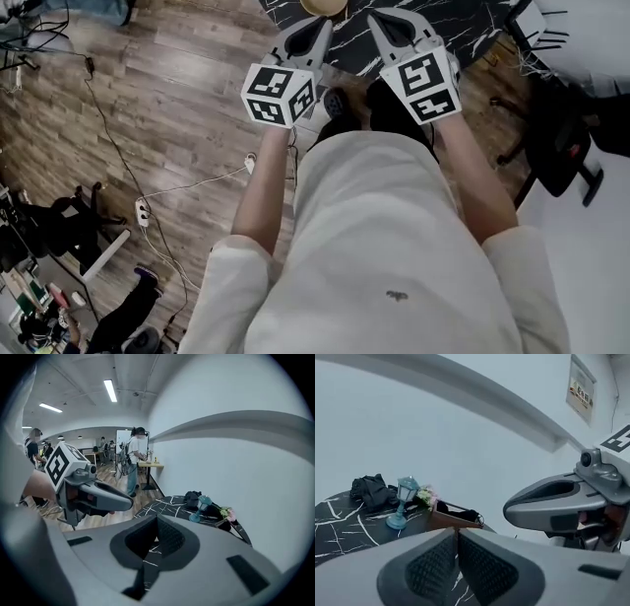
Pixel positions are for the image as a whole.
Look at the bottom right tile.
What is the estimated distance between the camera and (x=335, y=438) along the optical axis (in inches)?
21.28

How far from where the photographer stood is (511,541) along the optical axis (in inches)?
3.28

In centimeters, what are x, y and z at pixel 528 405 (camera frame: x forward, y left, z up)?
(75.0, -36.0, 45.2)

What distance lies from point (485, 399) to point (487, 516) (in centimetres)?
82.3

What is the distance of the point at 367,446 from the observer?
2.057 feet

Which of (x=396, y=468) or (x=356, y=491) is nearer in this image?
(x=356, y=491)

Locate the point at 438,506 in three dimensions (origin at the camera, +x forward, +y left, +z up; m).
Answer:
(0.580, 0.147, -0.121)

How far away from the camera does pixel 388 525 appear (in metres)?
0.407

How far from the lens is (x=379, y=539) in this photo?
1.093ft

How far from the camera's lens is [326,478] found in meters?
0.574

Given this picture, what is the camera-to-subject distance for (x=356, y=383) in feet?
1.627

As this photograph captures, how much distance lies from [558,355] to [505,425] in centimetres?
71.6

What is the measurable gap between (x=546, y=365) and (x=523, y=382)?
278 mm

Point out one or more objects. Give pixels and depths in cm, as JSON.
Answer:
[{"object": "teal lamp", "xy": [406, 490], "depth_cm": 39.8}, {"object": "black bag", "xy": [371, 491], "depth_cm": 42.7}]

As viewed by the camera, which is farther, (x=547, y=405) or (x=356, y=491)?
(x=547, y=405)

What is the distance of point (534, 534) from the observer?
1045 millimetres

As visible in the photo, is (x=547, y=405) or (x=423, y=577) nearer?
(x=423, y=577)

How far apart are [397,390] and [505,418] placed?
0.715 m
